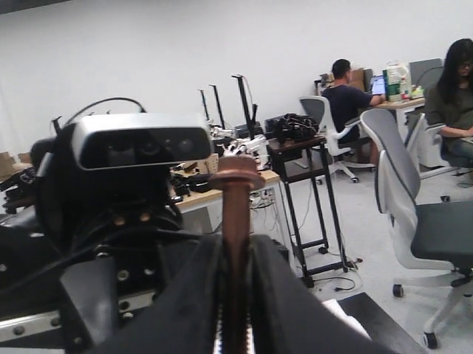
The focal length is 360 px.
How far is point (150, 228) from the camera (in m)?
0.192
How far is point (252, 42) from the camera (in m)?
4.775
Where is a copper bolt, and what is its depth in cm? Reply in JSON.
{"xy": [237, 177], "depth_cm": 10.7}
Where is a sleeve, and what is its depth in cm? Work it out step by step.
Position in the image: (434, 112)
Edge pixels: (430, 91), (436, 123)
Span in the image = sqrt((436 - 430)**2 + (123 - 91)**2) = 33 px
Actual span ~ 24.4 cm
Distance = focal length * actual span / span in the image = 360 * 24.4 / 33 = 266.2 cm
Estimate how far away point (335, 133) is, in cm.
371.3
